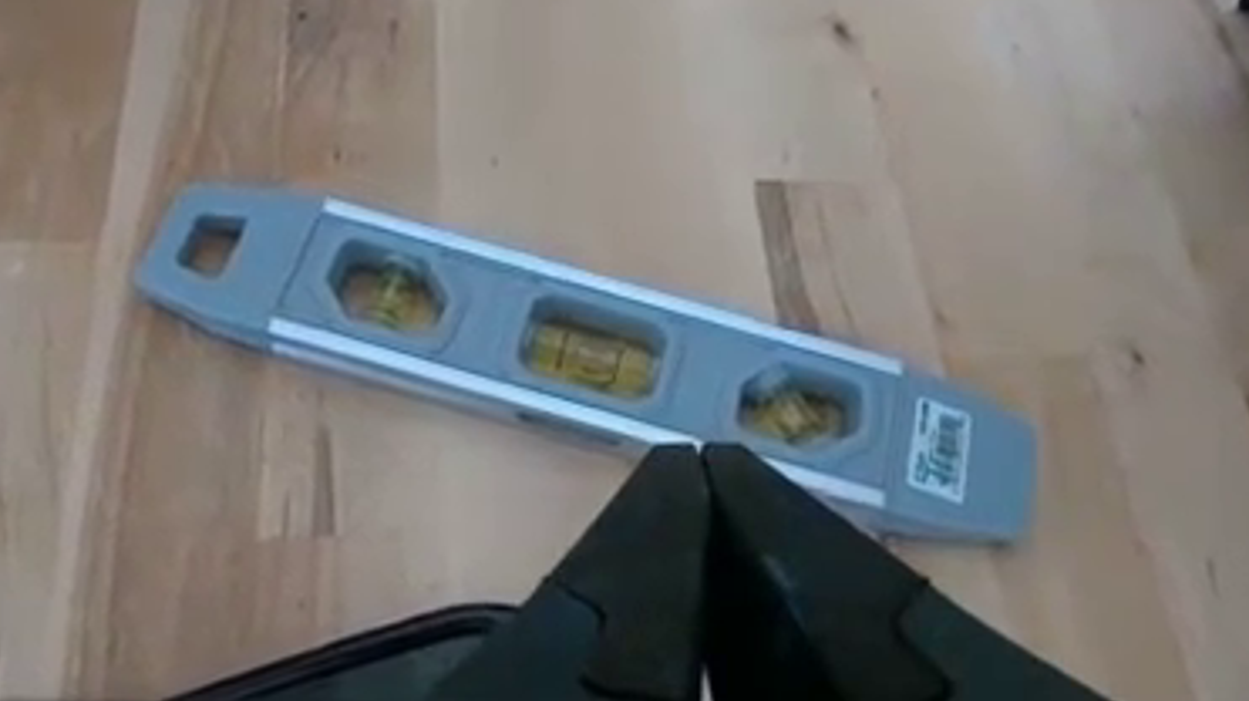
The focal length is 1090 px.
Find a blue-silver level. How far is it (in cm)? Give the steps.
Pixel: (328, 284)
Opposite edges: (158, 231), (1030, 486)
Size in the image = √((1030 - 158)² + (486 - 231)²) = 909 px
Real size ≈ 22.7 cm
Depth = focal length · real size / size in the image = 1090 · 22.7 / 909 = 27.2 cm
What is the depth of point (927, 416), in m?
0.271
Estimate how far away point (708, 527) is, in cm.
8.4
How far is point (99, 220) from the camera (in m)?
0.285
